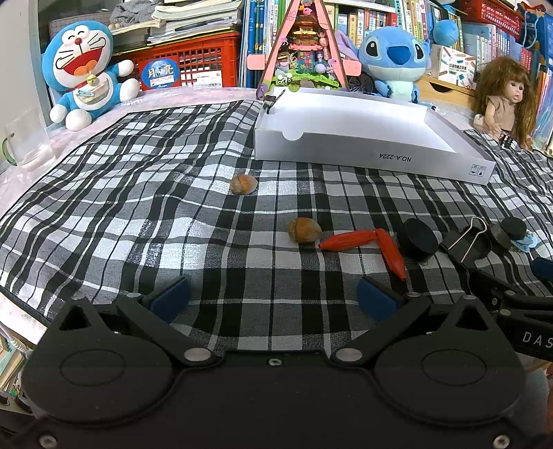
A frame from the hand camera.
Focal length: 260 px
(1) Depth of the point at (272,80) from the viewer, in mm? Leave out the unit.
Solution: 451
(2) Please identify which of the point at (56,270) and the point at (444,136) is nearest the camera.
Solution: point at (56,270)
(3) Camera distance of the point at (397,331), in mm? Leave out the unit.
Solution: 67
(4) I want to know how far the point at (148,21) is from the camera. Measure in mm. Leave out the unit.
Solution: 385
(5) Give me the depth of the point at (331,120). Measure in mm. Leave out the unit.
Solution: 362
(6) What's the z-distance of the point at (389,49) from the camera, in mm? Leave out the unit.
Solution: 376
